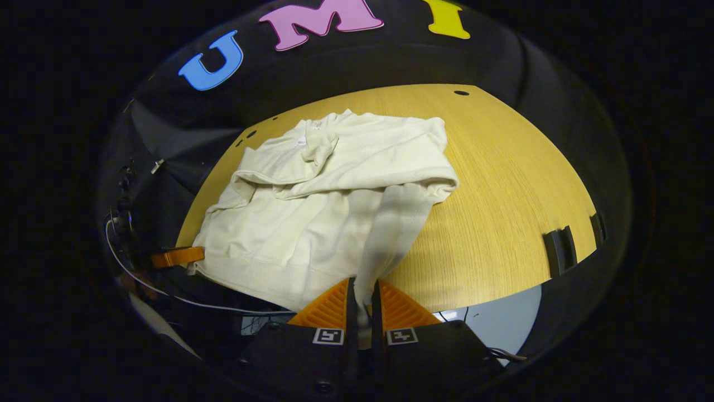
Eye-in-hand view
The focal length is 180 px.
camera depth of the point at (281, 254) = 9.2in
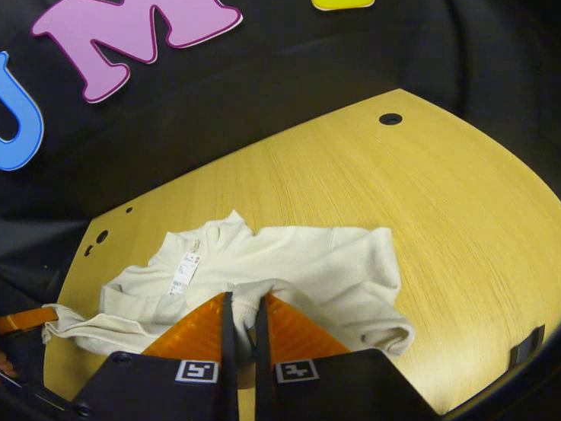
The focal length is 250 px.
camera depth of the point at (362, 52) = 17.6in
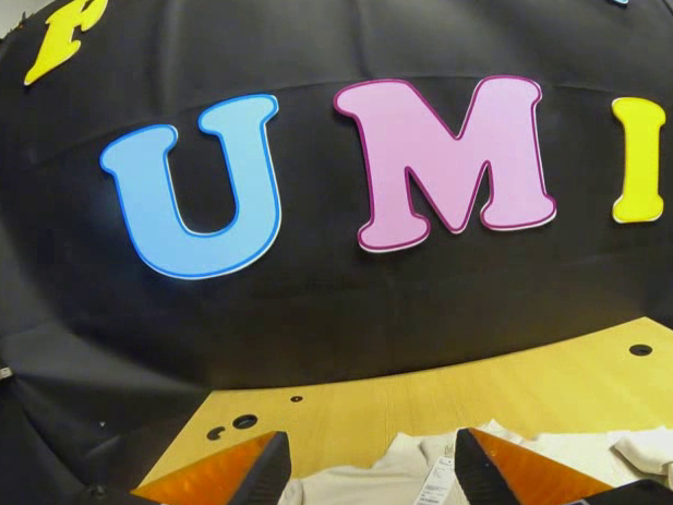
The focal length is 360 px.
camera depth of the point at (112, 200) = 21.4in
